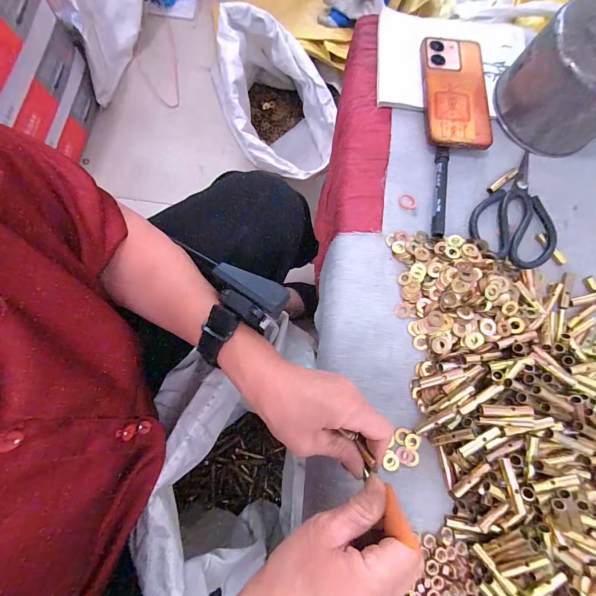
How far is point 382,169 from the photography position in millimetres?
390

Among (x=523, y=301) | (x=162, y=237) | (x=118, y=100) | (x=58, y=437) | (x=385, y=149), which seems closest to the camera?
(x=58, y=437)

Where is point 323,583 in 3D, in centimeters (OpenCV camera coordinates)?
(1.7, 18.8, 21.9)

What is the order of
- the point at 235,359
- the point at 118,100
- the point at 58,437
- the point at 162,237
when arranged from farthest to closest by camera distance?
the point at 118,100 > the point at 162,237 > the point at 235,359 > the point at 58,437

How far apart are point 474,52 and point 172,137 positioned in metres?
0.666

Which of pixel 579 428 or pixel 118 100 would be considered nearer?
pixel 579 428

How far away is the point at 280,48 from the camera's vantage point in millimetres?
595

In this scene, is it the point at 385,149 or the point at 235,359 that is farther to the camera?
the point at 385,149

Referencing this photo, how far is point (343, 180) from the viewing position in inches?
15.64

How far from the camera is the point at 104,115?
0.772 meters

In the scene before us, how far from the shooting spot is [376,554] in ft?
0.748

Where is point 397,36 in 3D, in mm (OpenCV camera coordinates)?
(127, -337, 422)

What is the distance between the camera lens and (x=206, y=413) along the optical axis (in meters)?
0.363

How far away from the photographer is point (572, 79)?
0.331 metres

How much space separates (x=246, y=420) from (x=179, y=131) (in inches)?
27.65

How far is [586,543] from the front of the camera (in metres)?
0.305

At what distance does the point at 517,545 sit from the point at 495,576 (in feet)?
0.121

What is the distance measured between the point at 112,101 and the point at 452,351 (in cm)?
88.7

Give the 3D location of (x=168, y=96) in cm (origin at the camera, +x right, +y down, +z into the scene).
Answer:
(-31.9, -49.7, 80.9)

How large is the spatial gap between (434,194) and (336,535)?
0.353 meters

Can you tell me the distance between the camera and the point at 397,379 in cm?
34.7

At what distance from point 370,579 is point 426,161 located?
0.401 meters
